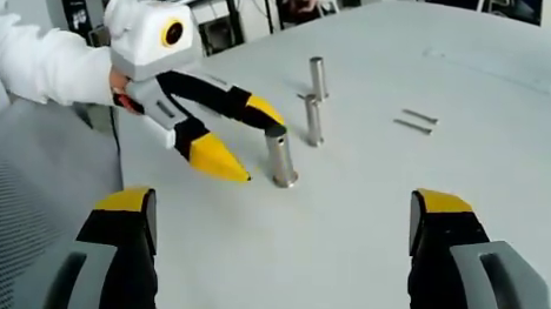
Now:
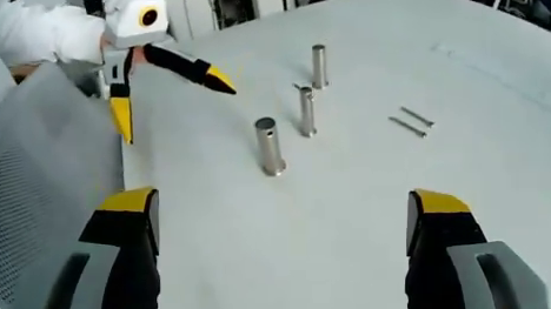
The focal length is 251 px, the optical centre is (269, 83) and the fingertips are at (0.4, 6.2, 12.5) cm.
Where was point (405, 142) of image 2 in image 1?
[411, 141]
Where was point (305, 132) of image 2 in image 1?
[312, 141]
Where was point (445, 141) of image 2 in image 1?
[450, 136]
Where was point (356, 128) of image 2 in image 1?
[361, 133]
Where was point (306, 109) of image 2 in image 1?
[312, 119]
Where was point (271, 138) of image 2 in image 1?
[282, 145]
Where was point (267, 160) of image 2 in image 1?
[278, 170]
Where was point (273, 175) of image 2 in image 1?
[285, 186]
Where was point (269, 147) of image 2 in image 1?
[279, 156]
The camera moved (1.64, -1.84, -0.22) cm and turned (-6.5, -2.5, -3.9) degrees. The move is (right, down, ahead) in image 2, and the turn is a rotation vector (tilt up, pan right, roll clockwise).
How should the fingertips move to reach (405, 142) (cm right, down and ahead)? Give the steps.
Same point in image 1: (411, 141)
Lens distortion: too large to triangulate
Depth by eye ≈ 25.1 cm
Right of the camera ≈ 15.5 cm
Down from the camera ≈ 6.8 cm
From the fingertips = (right, down, depth) - fingertips = (15.5, 6.8, 25.1) - (0.4, 6.2, 12.5) = (15.1, 0.6, 12.6) cm
If I closed now, would that point be between the fingertips? no
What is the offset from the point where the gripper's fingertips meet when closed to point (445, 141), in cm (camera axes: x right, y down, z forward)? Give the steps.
Same point in image 1: (450, 136)
Lens distortion: too large to triangulate
Depth by eye ≈ 23.6 cm
Right of the camera ≈ 20.6 cm
Down from the camera ≈ 6.8 cm
From the fingertips = (right, down, depth) - fingertips = (20.6, 6.8, 23.6) - (0.4, 6.2, 12.5) = (20.2, 0.6, 11.1) cm
If I closed now, would that point be between the fingertips? no
